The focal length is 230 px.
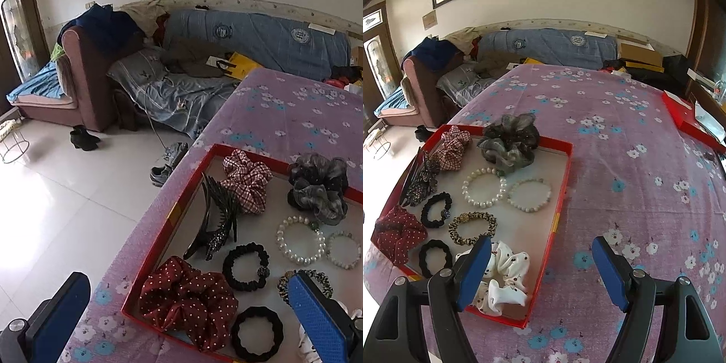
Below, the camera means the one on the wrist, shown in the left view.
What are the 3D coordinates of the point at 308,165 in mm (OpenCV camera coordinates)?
(170, -25, 282)

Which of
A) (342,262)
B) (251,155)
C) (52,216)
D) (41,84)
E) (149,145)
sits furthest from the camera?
(41,84)

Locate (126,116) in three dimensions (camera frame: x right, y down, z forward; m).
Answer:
(-0.429, -0.520, 1.776)

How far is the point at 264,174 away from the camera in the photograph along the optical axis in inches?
11.38

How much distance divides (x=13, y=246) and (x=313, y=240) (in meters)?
1.591

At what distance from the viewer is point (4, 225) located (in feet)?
4.281

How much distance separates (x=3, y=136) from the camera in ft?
5.448

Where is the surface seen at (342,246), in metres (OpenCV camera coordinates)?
(0.209, 0.079, 0.245)

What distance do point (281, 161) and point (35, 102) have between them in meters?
2.397

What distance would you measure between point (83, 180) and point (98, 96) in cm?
65.5

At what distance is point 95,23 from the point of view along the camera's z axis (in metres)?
1.248

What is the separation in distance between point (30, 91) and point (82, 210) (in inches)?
63.53

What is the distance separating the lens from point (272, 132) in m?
0.426

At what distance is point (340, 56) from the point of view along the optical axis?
1.147m

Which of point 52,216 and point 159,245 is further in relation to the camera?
point 52,216

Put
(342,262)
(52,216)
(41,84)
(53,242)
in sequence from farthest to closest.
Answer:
(41,84) > (52,216) > (53,242) > (342,262)

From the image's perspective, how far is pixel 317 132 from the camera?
427 mm

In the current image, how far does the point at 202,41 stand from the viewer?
157.6 centimetres

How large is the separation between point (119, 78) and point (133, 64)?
0.146 metres

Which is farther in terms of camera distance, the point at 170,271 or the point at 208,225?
the point at 208,225

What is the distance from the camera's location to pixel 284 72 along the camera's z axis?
4.605 feet

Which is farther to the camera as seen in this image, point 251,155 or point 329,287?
point 251,155

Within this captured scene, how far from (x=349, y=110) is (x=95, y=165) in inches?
60.33
